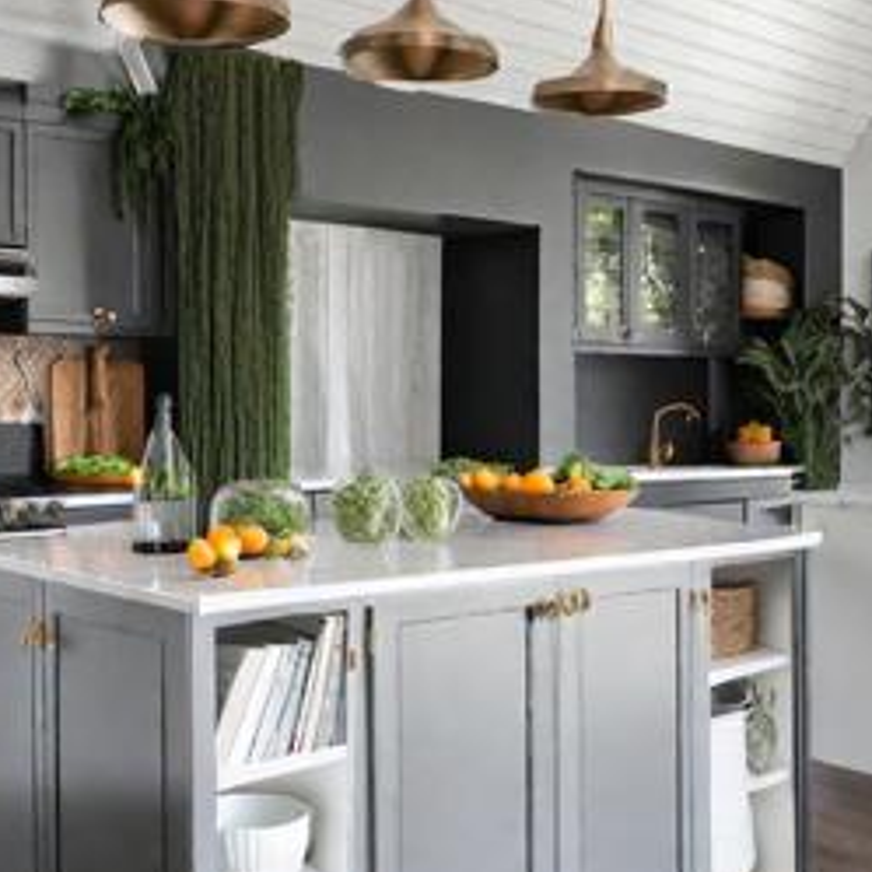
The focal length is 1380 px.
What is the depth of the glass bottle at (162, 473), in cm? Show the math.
Endpoints: (165, 393), (164, 552)
Physical size ≈ 32.5 cm
Apparent size = sqrt((165 - 164)^2 + (552 - 393)^2) = 159 px
Distance = focal length * physical size / apparent size = 1380 * 32.5 / 159 = 282.1 cm
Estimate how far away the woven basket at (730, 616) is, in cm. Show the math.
Endpoints: (731, 584), (734, 657)
Physical size ≈ 17.7 cm
Apparent size = sqrt((734 - 731)^2 + (657 - 584)^2) = 73 px
Distance = focal length * physical size / apparent size = 1380 * 17.7 / 73 = 334.6 cm
